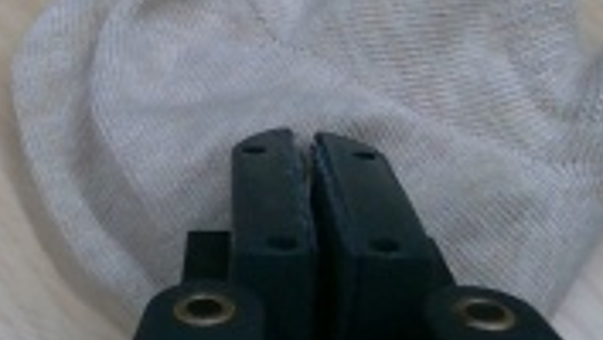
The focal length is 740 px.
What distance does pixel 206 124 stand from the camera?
10.6cm

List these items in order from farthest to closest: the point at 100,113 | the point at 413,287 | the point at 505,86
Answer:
the point at 505,86 → the point at 100,113 → the point at 413,287

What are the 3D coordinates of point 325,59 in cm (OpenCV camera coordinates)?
(0.4, -1.8, 12.4)

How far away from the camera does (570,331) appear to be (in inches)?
4.50

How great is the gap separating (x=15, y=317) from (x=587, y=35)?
0.334 feet

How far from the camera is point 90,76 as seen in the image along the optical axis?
0.102 meters

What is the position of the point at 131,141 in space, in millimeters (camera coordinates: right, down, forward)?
(-22, -4, 95)

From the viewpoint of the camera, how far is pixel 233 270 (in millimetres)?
78

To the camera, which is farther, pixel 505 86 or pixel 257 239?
pixel 505 86

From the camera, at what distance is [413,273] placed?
0.078 meters

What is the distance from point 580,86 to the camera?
0.404 ft

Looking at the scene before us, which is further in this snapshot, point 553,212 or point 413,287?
point 553,212

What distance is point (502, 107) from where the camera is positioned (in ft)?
0.396

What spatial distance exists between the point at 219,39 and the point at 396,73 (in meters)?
0.030

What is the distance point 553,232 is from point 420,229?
0.027 m

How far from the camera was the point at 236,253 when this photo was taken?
3.07 inches

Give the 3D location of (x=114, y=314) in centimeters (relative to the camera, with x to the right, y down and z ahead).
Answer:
(-2.6, 2.0, 10.2)

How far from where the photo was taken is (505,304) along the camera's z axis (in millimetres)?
75

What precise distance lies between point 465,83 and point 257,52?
34 mm

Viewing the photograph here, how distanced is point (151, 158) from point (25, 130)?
0.034m

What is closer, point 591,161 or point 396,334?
point 396,334

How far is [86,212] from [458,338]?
57 mm

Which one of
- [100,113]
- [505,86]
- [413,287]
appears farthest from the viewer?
[505,86]
